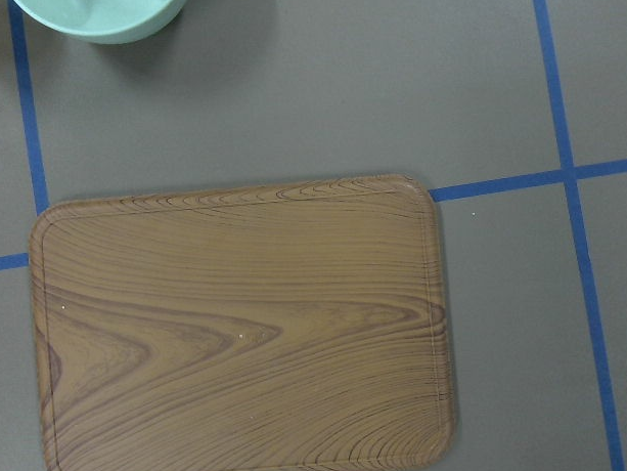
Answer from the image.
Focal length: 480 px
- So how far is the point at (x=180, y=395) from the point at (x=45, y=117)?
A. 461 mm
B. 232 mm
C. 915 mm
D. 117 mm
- B
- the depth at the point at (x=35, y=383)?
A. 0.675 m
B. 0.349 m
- B
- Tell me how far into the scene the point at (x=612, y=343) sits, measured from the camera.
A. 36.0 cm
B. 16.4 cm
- A
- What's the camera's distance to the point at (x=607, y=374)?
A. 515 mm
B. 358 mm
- B
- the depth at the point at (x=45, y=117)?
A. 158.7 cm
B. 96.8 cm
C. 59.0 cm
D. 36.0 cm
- D
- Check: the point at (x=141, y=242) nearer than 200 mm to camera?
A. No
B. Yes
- A
